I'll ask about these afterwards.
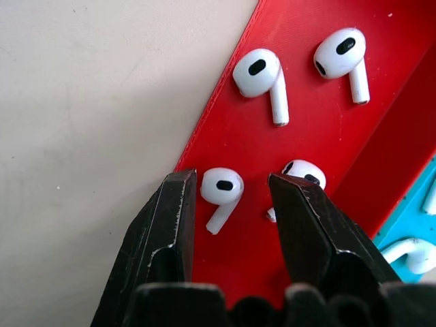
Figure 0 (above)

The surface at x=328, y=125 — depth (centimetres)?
About 11.3 cm
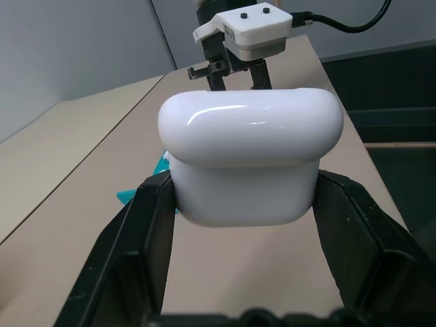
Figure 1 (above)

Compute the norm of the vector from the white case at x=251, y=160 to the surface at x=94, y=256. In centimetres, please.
About 4.5 cm
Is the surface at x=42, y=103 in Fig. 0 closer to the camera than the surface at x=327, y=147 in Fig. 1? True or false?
False
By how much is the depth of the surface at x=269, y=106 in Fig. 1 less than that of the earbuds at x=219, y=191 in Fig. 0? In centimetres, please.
3.1 cm
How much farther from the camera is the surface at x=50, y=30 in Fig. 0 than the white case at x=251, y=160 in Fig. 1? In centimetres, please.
2.4 cm
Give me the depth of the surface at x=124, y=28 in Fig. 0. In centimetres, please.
About 9.9 cm
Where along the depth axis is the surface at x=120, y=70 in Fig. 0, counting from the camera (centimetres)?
About 10.2 cm
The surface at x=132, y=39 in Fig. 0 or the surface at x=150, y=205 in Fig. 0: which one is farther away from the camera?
The surface at x=132, y=39 in Fig. 0
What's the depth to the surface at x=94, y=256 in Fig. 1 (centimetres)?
About 6.1 cm
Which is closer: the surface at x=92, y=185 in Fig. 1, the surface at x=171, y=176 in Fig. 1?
The surface at x=171, y=176 in Fig. 1
